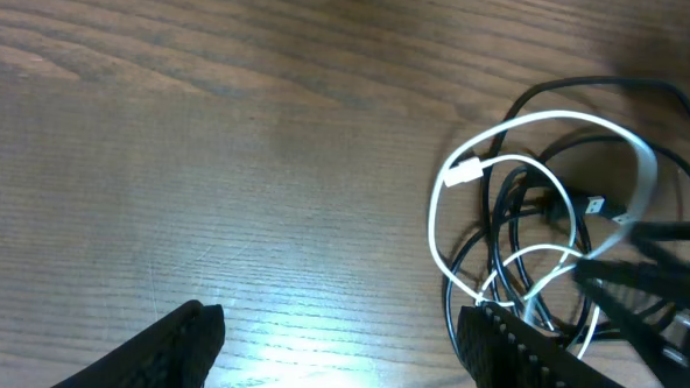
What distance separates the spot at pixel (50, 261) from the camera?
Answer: ~232 millimetres
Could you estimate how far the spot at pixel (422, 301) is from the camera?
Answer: ~269 millimetres
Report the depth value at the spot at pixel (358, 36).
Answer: ~248 millimetres
